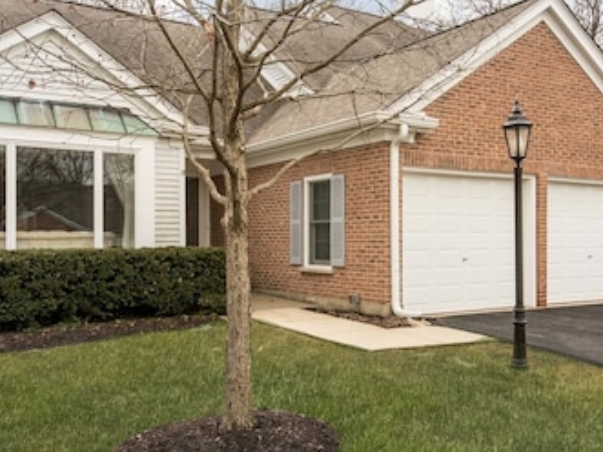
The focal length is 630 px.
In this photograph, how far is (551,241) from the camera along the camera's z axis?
11142 mm

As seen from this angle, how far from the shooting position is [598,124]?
11.6 m

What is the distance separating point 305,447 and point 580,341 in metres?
5.20

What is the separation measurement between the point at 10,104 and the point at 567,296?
10372 millimetres

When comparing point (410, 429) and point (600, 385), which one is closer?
point (410, 429)

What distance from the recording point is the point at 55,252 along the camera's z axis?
9497mm

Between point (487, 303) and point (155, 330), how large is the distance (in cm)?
544

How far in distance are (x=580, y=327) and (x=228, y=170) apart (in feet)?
22.8

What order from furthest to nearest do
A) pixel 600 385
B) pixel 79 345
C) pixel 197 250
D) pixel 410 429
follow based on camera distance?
1. pixel 197 250
2. pixel 79 345
3. pixel 600 385
4. pixel 410 429

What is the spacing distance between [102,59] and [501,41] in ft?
23.3

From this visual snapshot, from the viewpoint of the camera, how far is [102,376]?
6.63 m

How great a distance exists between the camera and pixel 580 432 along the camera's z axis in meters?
4.82

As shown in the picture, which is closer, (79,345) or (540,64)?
(79,345)

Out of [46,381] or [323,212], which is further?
[323,212]

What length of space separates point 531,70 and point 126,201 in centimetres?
755

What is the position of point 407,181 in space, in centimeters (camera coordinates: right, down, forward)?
(168, -71, 981)

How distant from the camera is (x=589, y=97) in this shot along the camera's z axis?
37.9ft

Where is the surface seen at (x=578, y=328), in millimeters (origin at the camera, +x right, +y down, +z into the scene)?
(4072, 1508, 8990)

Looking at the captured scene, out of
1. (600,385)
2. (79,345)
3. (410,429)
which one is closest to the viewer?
(410,429)

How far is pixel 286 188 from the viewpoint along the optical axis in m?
12.0

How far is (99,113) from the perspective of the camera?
37.2 feet

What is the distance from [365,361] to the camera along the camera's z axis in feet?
23.1

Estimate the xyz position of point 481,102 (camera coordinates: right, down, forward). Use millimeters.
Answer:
(3067, -2088, 10385)
